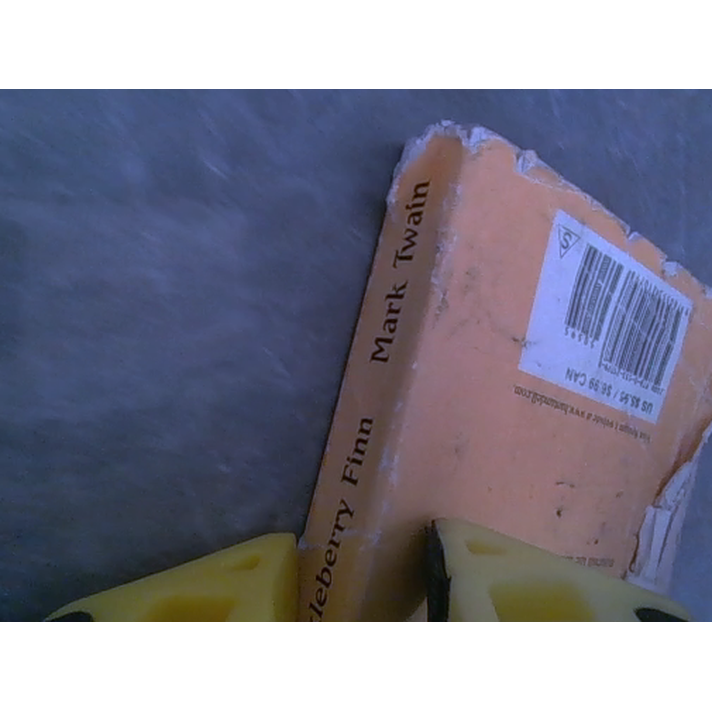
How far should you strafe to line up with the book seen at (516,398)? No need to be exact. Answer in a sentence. The left/right displacement of the book seen at (516,398) relative to the tool tip is 3 centimeters right.
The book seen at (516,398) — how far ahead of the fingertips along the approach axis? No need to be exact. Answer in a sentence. Along the gripper's pointing direction, the book seen at (516,398) lies ahead of the fingertips by 2 centimeters.
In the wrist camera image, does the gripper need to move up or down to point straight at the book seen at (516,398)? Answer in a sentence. To face the book seen at (516,398) head-on, the arm should shift in its camera frame up.
